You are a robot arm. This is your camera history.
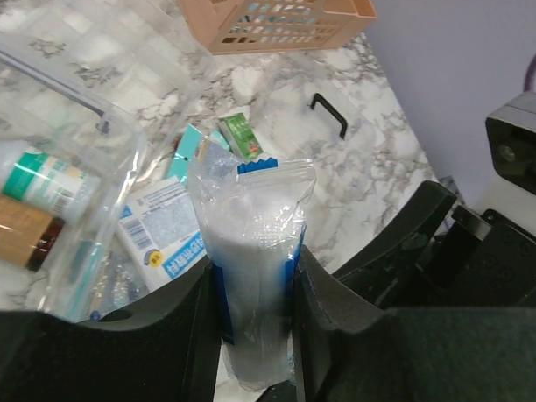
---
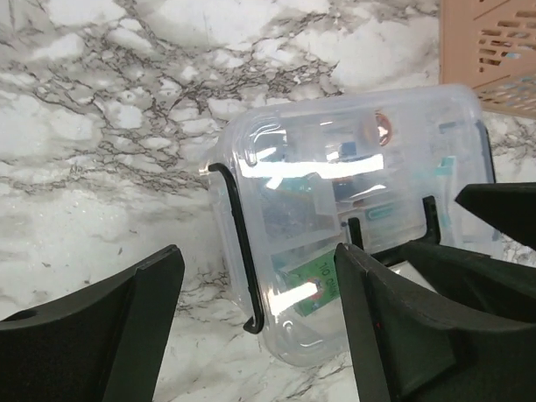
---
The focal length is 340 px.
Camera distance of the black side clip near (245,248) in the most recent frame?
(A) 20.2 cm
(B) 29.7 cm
(A)
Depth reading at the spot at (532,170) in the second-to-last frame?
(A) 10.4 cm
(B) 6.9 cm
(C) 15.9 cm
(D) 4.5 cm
(C)
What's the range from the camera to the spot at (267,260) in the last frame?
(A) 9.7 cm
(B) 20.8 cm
(B)
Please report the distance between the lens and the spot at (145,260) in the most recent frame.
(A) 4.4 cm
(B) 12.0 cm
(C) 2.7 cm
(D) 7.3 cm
(B)
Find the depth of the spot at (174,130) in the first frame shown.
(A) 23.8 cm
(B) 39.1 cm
(B)
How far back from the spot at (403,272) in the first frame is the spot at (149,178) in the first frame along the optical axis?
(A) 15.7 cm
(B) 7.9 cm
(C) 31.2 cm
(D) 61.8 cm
(A)
